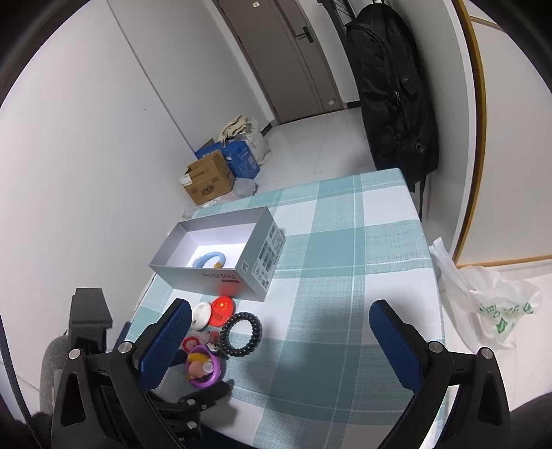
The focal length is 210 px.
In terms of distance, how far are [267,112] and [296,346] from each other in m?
2.650

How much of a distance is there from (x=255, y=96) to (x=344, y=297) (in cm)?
256.1

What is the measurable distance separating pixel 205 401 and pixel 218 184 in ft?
3.783

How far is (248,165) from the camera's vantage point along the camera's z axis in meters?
1.415

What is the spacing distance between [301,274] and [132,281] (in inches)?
40.91

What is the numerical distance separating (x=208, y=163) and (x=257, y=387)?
1.129 meters

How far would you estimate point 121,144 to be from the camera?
815 mm

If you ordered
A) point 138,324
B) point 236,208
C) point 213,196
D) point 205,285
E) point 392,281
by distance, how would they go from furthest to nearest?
point 213,196 > point 236,208 > point 138,324 > point 205,285 > point 392,281

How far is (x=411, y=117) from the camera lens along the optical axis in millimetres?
311

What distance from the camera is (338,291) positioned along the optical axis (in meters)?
0.206

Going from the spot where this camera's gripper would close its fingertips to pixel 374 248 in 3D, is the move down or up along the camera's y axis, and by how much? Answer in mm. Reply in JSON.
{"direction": "up", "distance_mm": 27}

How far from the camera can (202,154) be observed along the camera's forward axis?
1.297 meters

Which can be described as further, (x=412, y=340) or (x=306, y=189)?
(x=306, y=189)

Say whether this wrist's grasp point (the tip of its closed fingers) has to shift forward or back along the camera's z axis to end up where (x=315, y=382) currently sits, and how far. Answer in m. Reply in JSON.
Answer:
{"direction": "forward", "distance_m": 0.020}

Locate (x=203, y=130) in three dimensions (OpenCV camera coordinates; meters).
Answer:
(-0.587, -0.823, 1.384)

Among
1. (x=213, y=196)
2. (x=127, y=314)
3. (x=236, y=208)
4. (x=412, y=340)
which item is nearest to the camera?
(x=412, y=340)

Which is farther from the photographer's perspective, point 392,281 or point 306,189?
point 306,189

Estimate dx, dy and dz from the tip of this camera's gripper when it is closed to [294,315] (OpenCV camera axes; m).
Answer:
(0.013, 0.041, 0.078)

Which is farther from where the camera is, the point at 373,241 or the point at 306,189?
the point at 306,189

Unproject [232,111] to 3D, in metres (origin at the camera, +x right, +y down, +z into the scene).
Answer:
(-0.453, -1.199, 1.703)

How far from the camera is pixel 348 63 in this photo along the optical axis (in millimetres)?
1562

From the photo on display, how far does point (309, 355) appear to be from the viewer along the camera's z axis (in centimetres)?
17.0

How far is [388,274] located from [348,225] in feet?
0.301

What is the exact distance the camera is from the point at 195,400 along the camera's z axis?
12.8 centimetres

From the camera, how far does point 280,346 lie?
0.187 m

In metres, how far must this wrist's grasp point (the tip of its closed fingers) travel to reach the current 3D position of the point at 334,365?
0.087

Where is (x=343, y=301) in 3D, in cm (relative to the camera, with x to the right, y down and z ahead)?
(6.1, 6.0, 19.6)
